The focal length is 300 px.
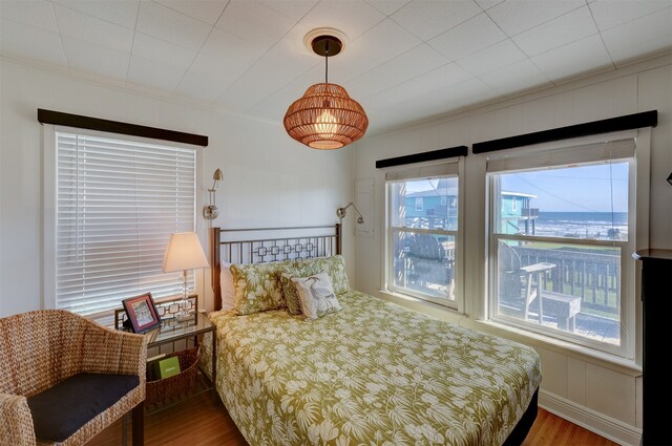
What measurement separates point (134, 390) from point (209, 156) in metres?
1.90

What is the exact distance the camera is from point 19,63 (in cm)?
196

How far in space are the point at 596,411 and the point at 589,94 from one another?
87.9 inches

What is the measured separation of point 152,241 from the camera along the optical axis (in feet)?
8.14

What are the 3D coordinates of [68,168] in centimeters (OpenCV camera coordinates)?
(-193, -39, 215)

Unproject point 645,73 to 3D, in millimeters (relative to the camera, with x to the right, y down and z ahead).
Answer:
(1977, -953, 1898)

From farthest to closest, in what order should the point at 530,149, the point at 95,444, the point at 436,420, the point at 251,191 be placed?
the point at 251,191, the point at 530,149, the point at 95,444, the point at 436,420

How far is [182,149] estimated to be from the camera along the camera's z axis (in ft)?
8.60

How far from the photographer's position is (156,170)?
250 cm

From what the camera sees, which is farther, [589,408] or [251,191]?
[251,191]

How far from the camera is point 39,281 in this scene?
2.06 m

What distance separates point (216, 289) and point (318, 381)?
164cm

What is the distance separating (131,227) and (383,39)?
90.7 inches

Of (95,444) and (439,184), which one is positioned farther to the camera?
(439,184)

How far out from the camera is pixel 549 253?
2.38 metres

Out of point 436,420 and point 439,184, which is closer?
point 436,420

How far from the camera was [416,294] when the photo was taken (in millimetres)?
3318

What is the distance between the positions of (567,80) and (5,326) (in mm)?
3801

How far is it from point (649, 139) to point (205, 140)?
328 cm

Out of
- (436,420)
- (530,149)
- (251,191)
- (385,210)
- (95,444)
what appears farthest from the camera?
(385,210)

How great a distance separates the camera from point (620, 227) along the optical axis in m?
2.03

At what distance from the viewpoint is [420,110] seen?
2820 mm

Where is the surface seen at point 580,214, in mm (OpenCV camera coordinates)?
(1824, -63, 2219)
